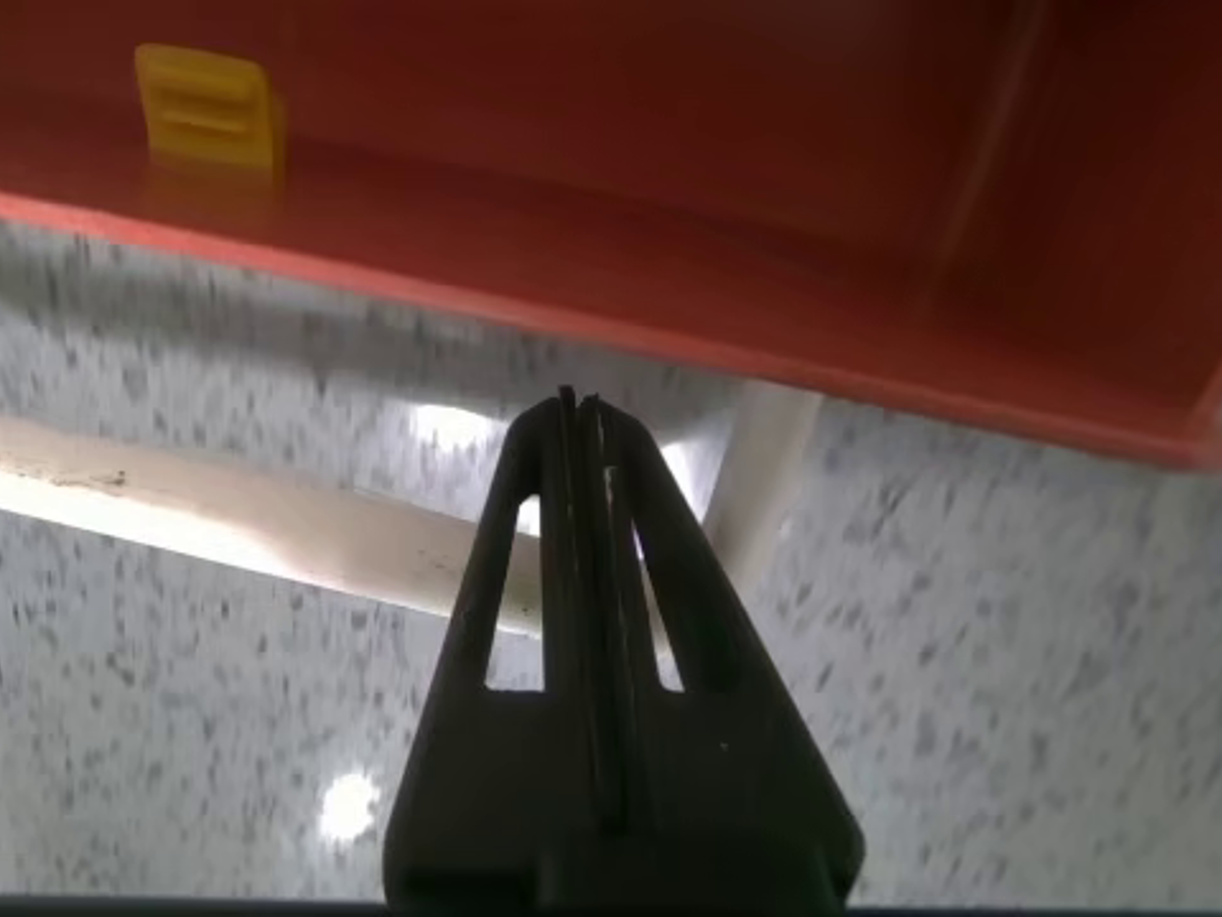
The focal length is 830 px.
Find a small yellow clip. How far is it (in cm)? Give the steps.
Pixel: (207, 115)
Endpoints: (141, 102), (280, 130)
Size in the image = √((280 - 141)² + (130 - 102)²) = 142 px
Physical size ≈ 1.9 cm
Depth = focal length · physical size / size in the image = 830 · 1.9 / 142 = 11.1 cm
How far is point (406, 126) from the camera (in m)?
0.13
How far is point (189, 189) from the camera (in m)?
0.10
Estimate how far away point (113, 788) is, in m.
0.21
